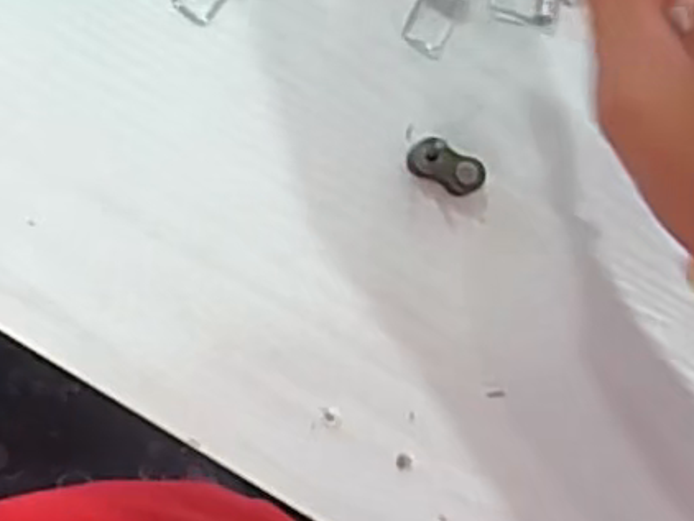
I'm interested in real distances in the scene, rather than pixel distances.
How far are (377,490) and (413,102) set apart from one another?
0.398 ft

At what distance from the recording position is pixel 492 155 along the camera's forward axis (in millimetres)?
329

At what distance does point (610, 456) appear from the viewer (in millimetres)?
325

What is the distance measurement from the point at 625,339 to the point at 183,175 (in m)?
0.150

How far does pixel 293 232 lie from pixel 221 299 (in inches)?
1.19

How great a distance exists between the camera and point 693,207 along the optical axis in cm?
23.1

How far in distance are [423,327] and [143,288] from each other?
0.086 meters

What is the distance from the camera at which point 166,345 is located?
11.83 inches

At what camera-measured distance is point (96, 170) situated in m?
0.304

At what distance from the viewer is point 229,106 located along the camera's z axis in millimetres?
314

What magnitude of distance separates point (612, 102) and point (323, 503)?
146mm

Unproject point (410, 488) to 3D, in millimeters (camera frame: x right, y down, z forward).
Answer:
(19, 70, 310)

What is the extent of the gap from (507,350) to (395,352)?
36 mm

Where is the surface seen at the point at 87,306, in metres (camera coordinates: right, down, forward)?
(-0.076, 0.014, 0.297)

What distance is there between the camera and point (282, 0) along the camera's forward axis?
1.049 feet

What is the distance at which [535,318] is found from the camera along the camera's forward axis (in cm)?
32.3

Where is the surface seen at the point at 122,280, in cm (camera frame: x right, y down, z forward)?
(-6.7, 0.6, 30.0)

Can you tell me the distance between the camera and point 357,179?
318 mm
